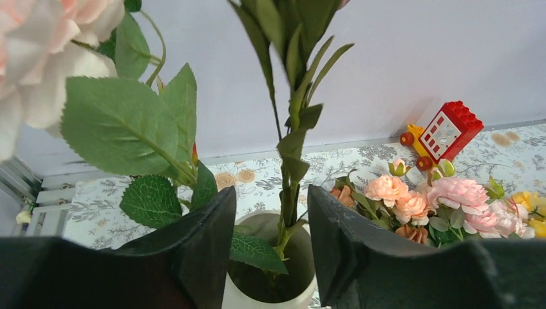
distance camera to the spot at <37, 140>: 16 inches
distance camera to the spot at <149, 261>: 2 inches
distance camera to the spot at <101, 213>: 17 inches
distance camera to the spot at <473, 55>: 18 inches
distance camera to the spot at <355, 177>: 20 inches
